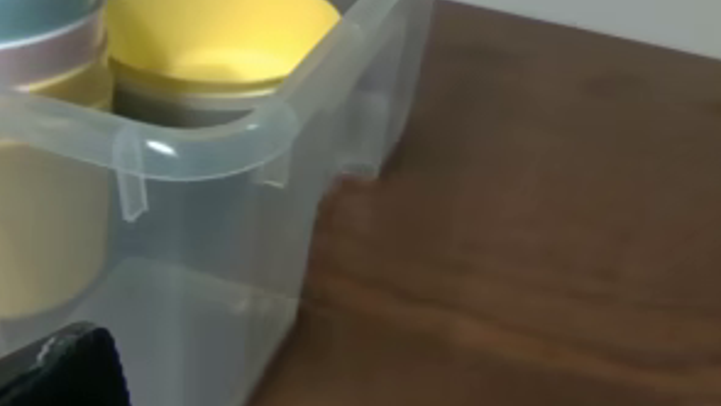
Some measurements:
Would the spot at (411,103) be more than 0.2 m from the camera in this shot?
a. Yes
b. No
a
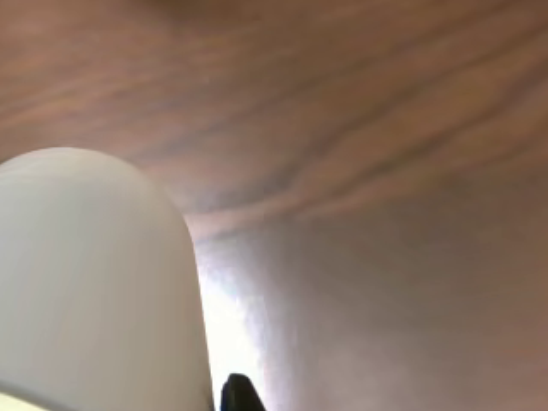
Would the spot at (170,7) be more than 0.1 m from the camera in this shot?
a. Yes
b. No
a
